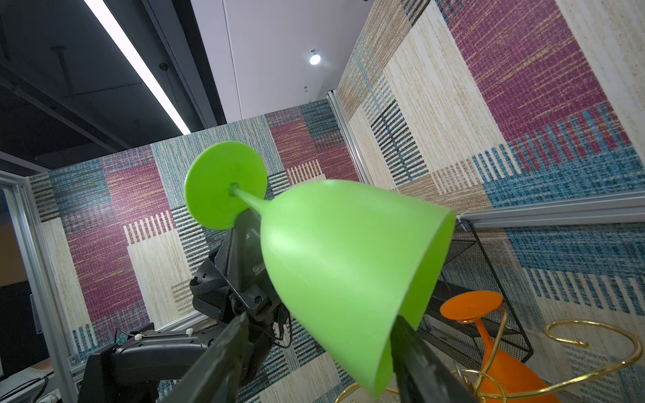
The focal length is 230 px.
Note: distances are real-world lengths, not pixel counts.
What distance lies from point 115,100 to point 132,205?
309.8 centimetres

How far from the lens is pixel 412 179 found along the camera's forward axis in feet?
2.27

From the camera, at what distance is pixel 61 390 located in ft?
1.88

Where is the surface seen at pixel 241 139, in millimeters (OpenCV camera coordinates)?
(-280, -200, 822)

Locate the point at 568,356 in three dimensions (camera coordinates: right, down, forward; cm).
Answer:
(50.6, 29.9, 45.9)

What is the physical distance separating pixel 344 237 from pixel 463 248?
1.630 ft

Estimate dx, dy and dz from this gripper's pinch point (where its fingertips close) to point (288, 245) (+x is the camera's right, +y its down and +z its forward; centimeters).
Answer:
(-1.4, -2.9, 1.9)

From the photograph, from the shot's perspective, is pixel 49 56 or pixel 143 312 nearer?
pixel 143 312

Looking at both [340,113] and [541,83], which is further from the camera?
[340,113]

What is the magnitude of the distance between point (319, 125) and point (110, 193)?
72.7 cm

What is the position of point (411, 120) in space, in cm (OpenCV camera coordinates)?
(24.8, -19.8, 61.2)

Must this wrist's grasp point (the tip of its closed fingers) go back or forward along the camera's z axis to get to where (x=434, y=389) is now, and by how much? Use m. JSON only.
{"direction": "back", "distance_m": 0.033}

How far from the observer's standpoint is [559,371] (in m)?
0.48

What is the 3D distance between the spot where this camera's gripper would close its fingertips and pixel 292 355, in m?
0.80

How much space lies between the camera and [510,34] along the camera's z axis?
0.36 meters

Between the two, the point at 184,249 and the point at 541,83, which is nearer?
the point at 541,83

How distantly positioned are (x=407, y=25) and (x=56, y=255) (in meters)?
1.09

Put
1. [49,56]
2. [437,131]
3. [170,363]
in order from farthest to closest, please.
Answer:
[49,56] → [437,131] → [170,363]

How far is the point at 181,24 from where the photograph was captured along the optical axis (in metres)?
2.08

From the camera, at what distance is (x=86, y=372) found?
0.34 meters

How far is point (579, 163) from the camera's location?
0.35 m

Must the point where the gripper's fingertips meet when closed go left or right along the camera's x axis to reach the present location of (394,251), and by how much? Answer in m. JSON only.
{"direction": "right", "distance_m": 0.029}

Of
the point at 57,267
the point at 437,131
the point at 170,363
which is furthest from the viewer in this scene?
the point at 57,267

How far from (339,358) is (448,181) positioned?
0.59 m

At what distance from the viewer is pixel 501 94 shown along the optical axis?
0.41 meters

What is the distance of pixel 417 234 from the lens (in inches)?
3.36

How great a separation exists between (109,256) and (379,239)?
2.885 feet
